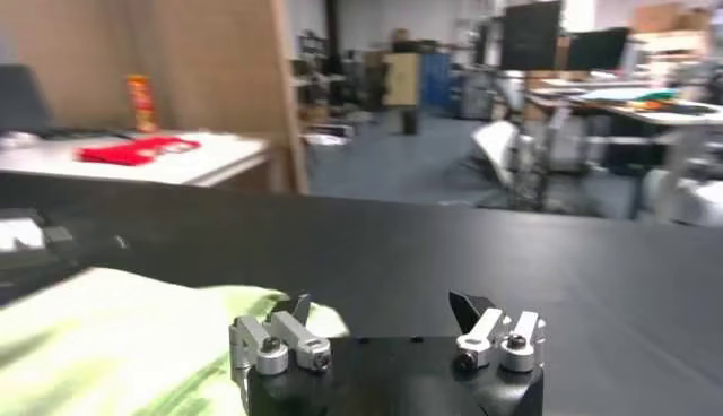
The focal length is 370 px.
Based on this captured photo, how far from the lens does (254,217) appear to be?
0.584 meters

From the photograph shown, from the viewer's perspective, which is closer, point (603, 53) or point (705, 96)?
point (705, 96)

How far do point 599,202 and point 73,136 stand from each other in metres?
3.049

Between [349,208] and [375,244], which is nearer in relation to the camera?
[375,244]

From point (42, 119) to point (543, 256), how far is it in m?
1.713

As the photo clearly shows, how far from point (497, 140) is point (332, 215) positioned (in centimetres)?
283.4

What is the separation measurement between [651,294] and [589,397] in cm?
16.6

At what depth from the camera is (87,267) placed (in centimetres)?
46.1

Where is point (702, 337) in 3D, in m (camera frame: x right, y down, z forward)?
(0.282, 0.103, 0.307)

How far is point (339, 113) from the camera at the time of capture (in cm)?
632.7

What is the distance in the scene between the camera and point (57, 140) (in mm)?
1319

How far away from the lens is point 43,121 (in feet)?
4.437

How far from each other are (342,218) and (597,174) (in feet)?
10.988

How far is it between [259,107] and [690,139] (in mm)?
1582

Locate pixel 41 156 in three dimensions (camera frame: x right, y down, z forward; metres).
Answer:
(-0.940, -0.166, 1.073)

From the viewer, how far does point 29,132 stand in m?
1.333

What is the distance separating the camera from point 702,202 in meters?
2.082

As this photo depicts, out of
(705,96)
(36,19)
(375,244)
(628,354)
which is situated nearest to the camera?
(628,354)

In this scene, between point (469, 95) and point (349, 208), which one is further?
point (469, 95)

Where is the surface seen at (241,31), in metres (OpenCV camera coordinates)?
(-0.466, -0.693, 1.404)

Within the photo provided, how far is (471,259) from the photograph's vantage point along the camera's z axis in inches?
17.33

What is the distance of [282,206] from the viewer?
62.3 cm

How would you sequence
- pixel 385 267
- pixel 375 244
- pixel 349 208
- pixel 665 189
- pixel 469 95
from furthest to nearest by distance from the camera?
1. pixel 469 95
2. pixel 665 189
3. pixel 349 208
4. pixel 375 244
5. pixel 385 267
